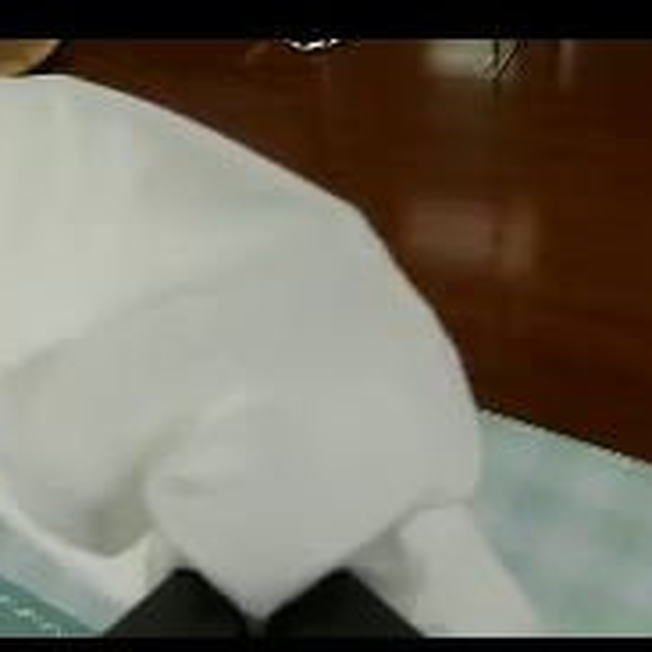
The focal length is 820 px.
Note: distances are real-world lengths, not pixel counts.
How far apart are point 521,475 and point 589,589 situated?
0.116 m

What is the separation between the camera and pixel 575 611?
674mm

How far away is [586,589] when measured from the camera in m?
0.683

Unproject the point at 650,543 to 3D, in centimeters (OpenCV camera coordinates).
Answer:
(26.9, 18.2, 69.9)

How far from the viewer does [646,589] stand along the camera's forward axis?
67.7cm

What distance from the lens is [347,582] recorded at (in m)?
0.151

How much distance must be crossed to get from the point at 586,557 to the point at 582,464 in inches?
3.48

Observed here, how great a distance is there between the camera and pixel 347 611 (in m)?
0.138

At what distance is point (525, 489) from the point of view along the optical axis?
0.748 metres

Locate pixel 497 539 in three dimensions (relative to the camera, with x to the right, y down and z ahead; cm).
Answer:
(14.9, 18.8, 72.1)

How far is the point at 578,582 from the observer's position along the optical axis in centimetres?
68.8

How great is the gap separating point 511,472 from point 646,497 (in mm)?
112

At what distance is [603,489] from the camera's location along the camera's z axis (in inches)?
28.97

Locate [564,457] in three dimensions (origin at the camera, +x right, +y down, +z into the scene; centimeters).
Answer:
(21.6, 12.1, 76.1)

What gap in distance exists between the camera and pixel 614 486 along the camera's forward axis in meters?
0.736
